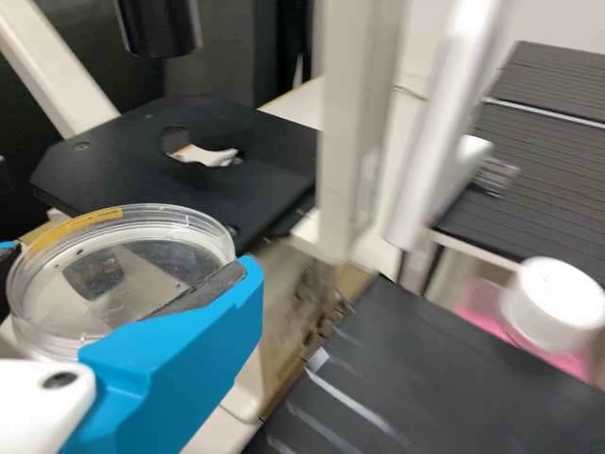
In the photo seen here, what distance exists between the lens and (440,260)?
1.066 ft

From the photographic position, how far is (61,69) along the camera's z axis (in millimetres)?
350

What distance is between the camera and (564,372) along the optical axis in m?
0.22

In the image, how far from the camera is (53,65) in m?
0.34

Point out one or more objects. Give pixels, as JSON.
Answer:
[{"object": "bare microscope stage", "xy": [85, 180]}, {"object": "clear petri dish", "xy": [123, 274]}]

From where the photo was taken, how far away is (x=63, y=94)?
348 millimetres
